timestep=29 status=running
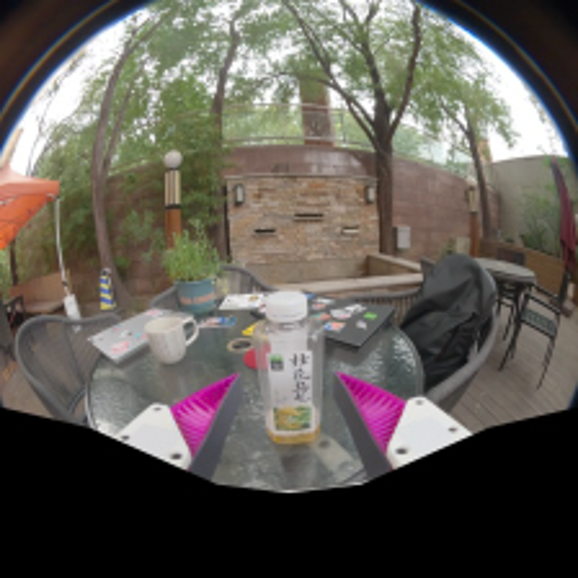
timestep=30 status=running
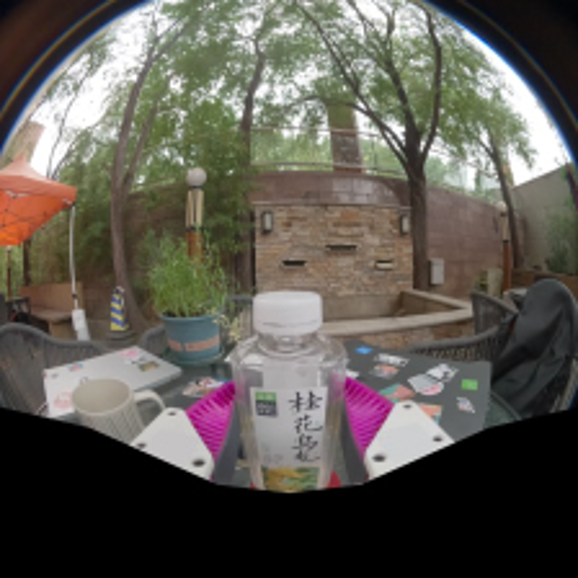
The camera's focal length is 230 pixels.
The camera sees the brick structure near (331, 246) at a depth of 3311 millimetres.
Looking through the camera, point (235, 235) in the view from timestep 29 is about 3424 millimetres away.
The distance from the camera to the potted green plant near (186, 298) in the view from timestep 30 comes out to 409 millimetres.
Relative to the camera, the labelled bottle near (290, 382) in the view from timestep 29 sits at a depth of 210 millimetres.
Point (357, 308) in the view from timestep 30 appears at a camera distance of 3432 millimetres.
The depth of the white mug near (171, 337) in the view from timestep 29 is 401 millimetres.
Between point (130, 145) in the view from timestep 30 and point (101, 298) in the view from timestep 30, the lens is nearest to point (130, 145) in the view from timestep 30.
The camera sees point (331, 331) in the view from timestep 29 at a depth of 509 millimetres.
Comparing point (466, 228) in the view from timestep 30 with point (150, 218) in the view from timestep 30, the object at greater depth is point (466, 228) in the view from timestep 30.
